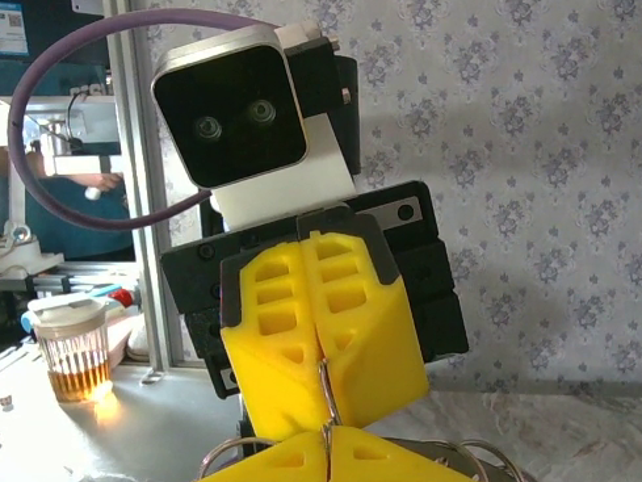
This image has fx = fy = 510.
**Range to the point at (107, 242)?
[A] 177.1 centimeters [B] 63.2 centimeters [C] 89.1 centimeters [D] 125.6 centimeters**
[D] 125.6 centimeters

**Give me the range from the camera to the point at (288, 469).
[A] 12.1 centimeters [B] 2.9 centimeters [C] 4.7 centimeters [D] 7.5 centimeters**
[D] 7.5 centimeters

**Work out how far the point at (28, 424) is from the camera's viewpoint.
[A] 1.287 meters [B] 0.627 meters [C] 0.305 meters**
[B] 0.627 meters

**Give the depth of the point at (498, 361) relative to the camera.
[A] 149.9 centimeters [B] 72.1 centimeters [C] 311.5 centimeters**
[B] 72.1 centimeters

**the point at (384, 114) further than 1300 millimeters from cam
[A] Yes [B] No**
[B] No

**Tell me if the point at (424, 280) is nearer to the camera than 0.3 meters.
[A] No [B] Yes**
[B] Yes

